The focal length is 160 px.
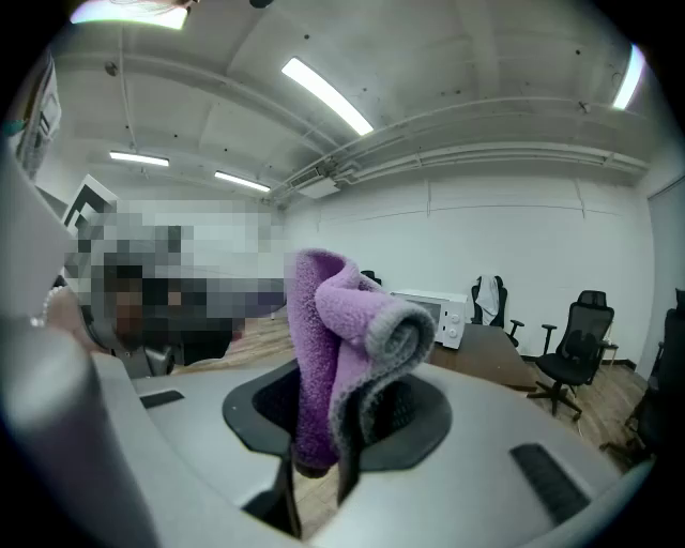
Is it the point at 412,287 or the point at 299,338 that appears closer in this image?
the point at 299,338

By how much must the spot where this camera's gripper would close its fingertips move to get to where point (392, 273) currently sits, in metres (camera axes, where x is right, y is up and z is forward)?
(0.873, 0.028, 2.677)

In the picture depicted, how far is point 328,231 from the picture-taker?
3.834 metres

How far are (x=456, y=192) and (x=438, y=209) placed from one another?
40.8 centimetres

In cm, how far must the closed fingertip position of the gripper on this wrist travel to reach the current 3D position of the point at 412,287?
271.0

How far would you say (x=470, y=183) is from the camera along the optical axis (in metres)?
1.950

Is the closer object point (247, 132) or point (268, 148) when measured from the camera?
point (247, 132)

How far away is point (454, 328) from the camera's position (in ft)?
2.298

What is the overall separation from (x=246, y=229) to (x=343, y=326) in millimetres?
5212

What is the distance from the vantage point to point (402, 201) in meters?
2.688

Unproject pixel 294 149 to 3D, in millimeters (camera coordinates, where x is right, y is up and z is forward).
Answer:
(-969, 2471, 2733)

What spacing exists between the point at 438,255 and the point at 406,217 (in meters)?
0.860

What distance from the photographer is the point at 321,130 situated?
2.221 m

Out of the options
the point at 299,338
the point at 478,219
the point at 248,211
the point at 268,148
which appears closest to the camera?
the point at 299,338

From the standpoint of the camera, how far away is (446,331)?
739 millimetres

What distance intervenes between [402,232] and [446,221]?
29.53 inches

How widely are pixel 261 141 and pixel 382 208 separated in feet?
8.844

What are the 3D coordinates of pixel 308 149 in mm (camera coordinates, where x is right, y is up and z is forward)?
(-687, 2462, 2758)

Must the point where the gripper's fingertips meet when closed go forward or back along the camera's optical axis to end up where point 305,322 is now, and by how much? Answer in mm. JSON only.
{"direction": "back", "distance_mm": 23}

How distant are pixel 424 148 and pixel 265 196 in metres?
4.228

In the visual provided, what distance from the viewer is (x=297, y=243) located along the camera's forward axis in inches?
182.44

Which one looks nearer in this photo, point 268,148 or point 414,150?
point 414,150

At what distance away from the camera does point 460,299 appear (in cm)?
76.2

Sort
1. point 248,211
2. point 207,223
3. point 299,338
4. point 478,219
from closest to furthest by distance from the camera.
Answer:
point 299,338
point 478,219
point 207,223
point 248,211

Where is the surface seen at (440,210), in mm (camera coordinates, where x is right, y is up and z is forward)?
(1561, 992, 2283)

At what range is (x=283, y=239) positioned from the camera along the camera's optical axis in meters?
5.174

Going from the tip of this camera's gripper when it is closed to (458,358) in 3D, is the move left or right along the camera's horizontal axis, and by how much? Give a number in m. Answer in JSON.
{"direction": "right", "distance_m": 0.552}
